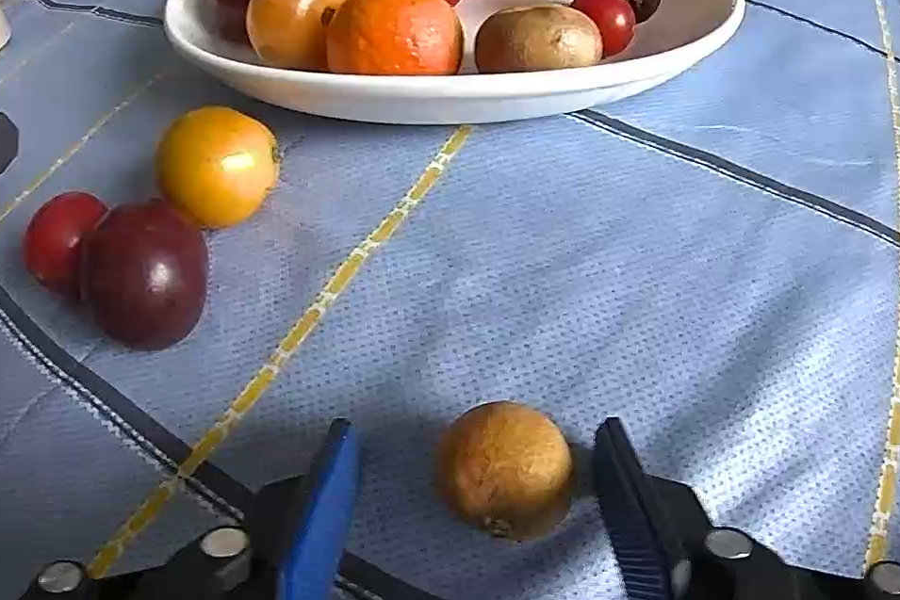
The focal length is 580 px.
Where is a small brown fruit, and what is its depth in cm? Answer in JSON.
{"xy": [503, 468], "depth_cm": 10.4}
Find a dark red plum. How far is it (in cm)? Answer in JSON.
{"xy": [145, 271], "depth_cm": 12.8}
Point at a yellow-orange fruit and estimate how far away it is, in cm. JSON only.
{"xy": [216, 165], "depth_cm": 14.9}
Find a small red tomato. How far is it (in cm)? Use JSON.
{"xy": [58, 235], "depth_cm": 14.0}
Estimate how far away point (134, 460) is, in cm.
12.4
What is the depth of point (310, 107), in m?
0.172
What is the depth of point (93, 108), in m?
0.222
